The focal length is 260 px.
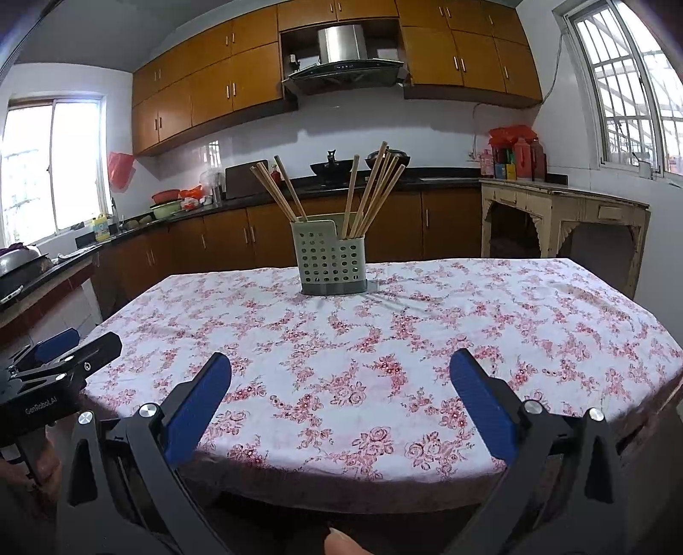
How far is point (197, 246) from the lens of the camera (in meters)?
1.763

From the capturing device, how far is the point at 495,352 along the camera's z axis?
28.3 cm

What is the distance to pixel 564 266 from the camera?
50.3cm

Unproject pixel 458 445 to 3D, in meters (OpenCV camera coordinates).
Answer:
(0.103, 0.149, 0.181)

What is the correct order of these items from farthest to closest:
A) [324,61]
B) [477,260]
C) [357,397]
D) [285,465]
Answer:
[324,61], [477,260], [357,397], [285,465]

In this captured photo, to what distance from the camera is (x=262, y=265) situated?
1771 millimetres

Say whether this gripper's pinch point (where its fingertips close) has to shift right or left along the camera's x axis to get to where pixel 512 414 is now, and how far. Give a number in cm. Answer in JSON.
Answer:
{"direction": "right", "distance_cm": 5.3}

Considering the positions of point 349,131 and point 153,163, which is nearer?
point 349,131

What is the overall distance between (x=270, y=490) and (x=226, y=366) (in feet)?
0.592

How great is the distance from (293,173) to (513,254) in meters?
1.736

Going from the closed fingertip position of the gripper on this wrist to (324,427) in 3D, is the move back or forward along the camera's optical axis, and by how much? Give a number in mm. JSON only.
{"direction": "forward", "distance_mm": 94}

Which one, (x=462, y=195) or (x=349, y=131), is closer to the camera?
(x=462, y=195)

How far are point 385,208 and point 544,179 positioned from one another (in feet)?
4.444

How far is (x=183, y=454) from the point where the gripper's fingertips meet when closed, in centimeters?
9.0

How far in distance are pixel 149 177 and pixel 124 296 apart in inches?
56.31

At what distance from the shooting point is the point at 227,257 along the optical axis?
1.776 meters

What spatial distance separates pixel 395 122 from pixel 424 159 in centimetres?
37.7

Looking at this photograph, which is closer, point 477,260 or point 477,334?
point 477,334

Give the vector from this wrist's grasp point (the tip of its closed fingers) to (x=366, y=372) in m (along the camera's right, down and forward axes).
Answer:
(0.028, 0.073, 0.163)

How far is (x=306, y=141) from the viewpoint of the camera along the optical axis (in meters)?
1.945

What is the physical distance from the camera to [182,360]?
12.81 inches

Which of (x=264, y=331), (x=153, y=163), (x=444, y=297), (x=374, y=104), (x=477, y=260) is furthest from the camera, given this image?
(x=153, y=163)

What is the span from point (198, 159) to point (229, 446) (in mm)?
2599

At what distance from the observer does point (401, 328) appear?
36.7cm

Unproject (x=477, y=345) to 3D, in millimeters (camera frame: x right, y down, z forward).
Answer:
(178, 89, 305)

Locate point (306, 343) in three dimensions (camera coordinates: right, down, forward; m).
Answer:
(-0.049, 0.091, 0.356)

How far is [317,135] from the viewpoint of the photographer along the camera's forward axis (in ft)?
6.282
